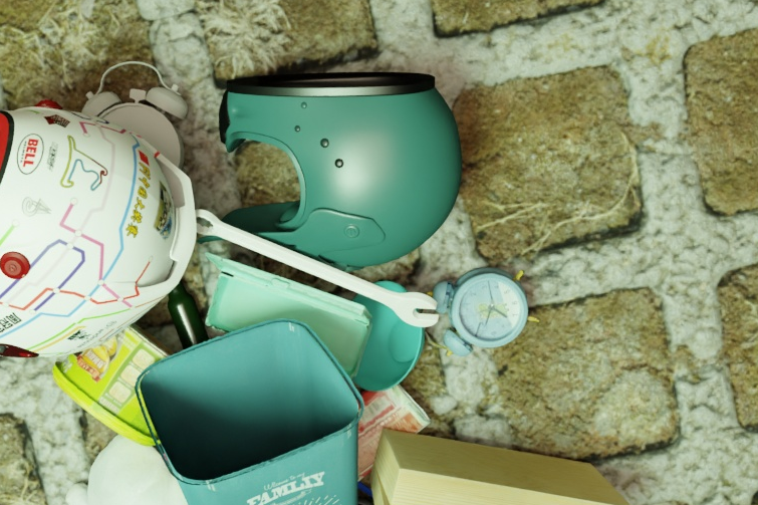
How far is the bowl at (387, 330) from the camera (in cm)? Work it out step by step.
Edge pixels: (388, 281), (385, 390)
Real span ≈ 12.1 cm
Span in the image = √((388 − 385)² + (390 − 281)²) = 109 px
Focal length ≈ 920 px
Distance = focal length × real span ÷ span in the image = 920 × 12.1 ÷ 109 = 102.1 cm
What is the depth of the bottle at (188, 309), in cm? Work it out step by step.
Edge pixels: (178, 283), (201, 343)
Real span ≈ 7.3 cm
Span in the image = √((201 − 178)² + (343 − 283)²) = 64 px
Distance = focal length × real span ÷ span in the image = 920 × 7.3 ÷ 64 = 104.9 cm
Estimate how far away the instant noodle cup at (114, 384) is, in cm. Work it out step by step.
Edge pixels: (55, 363), (154, 444)
Real span ≈ 14.2 cm
Span in the image = √((154 − 55)² + (444 − 363)²) = 128 px
Distance = focal length × real span ÷ span in the image = 920 × 14.2 ÷ 128 = 102.1 cm
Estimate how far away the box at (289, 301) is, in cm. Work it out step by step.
Edge pixels: (214, 290), (366, 343)
Real span ≈ 17.5 cm
Span in the image = √((366 − 214)² + (343 − 290)²) = 161 px
Distance = focal length × real span ÷ span in the image = 920 × 17.5 ÷ 161 = 100.0 cm
